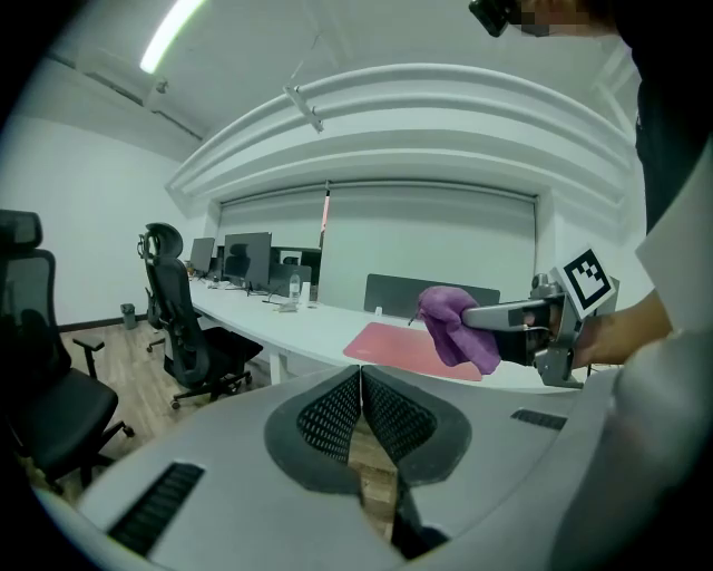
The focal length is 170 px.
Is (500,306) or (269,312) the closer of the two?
(500,306)

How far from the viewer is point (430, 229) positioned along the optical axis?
1.154 metres

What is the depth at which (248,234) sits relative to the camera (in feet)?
3.612

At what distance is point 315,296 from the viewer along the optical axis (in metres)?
1.438

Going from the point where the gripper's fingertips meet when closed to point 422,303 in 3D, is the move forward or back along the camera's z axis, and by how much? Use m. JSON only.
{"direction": "forward", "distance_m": 0.100}

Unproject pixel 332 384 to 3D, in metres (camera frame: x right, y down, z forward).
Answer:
(-0.013, 0.053, 0.081)

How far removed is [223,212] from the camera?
1854 mm

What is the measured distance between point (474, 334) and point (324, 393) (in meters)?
0.201

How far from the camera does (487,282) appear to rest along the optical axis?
104.3cm

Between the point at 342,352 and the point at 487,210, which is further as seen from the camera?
the point at 487,210

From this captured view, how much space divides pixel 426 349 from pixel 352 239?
1.009 m

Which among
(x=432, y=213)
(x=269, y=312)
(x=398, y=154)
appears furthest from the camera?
(x=432, y=213)

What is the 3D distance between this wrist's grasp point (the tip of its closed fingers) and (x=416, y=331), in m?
0.738

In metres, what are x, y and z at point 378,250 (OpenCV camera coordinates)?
(0.155, -0.263, 1.273)

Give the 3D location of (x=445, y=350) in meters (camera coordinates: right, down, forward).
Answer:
(0.122, 0.093, 0.213)

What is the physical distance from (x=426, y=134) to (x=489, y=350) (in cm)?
132.6

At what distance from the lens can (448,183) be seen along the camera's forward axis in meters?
1.069

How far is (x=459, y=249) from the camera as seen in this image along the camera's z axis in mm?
1098

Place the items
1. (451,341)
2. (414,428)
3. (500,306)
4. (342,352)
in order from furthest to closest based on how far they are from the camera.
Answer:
(342,352) → (451,341) → (500,306) → (414,428)

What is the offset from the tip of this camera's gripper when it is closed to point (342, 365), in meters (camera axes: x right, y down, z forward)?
(-0.054, 0.187, 0.362)

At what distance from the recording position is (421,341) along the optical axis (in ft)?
2.149

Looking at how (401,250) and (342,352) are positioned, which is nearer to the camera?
(342,352)

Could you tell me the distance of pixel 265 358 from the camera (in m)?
1.497

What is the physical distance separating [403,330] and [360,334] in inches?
9.11

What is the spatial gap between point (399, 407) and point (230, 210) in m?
2.647

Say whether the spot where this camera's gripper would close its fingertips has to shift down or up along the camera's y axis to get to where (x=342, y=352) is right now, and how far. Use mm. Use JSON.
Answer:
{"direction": "down", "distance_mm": 167}

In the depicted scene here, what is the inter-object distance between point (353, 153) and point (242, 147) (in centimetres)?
100.6
